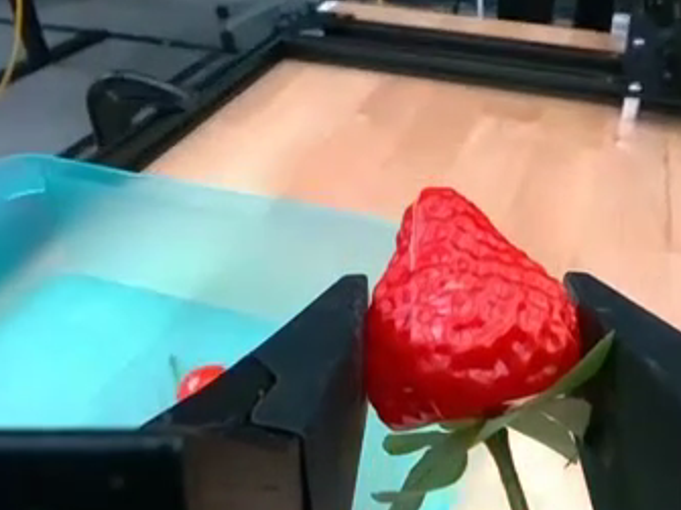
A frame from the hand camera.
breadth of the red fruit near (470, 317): 28 mm
